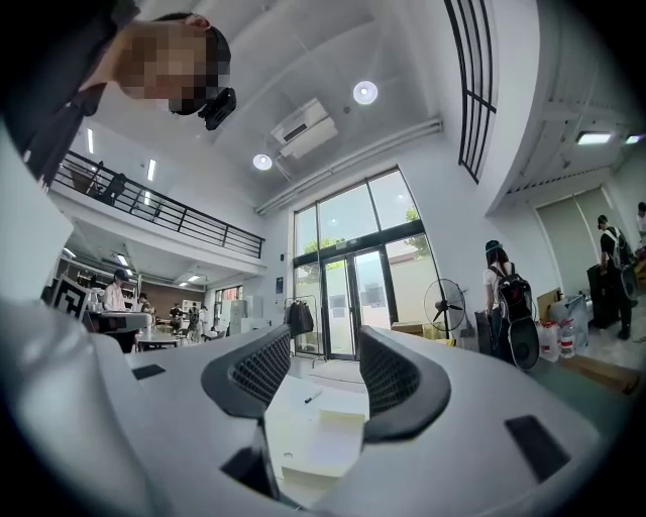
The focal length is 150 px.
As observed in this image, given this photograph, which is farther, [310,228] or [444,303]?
[310,228]

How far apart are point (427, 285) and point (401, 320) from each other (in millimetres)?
806

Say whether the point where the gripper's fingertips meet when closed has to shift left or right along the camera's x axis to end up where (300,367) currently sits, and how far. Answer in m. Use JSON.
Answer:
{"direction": "left", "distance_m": 0.479}

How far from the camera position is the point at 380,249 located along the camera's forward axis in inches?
122.36

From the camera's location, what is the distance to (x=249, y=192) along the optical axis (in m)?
4.788

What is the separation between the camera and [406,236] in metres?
2.845

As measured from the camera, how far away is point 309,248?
4.201 meters

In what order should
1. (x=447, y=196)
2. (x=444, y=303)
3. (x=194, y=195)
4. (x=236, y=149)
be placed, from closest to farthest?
1. (x=444, y=303)
2. (x=447, y=196)
3. (x=194, y=195)
4. (x=236, y=149)

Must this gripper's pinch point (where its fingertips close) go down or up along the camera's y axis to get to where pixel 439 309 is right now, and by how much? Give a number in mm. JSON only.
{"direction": "down", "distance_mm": 730}

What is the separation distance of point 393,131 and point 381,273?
12.175 feet

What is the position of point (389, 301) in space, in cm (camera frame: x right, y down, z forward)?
(124.2, 89.8, 274.9)

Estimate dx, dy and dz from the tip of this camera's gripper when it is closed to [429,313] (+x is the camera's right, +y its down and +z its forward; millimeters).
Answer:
(1845, 978, 2174)

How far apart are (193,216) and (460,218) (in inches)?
230.39

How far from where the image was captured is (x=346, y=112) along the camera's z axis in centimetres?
294.3

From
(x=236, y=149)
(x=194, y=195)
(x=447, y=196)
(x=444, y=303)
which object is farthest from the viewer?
(x=236, y=149)

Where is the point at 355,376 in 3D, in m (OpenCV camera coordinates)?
(0.510, 1.974, 2.082)

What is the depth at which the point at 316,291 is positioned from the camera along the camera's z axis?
3.715m

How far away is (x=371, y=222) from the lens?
337.1 cm

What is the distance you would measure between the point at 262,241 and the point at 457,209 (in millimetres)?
5274

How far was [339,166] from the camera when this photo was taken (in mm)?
3620

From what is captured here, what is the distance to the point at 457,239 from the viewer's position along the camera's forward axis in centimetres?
213.7

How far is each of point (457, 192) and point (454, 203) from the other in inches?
10.46

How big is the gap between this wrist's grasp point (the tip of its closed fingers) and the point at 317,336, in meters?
3.713

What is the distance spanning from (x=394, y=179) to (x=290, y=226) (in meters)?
3.170

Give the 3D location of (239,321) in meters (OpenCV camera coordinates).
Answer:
(-2.503, 1.981, 3.989)

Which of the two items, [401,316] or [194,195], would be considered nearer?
[401,316]

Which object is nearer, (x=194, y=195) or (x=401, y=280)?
(x=401, y=280)
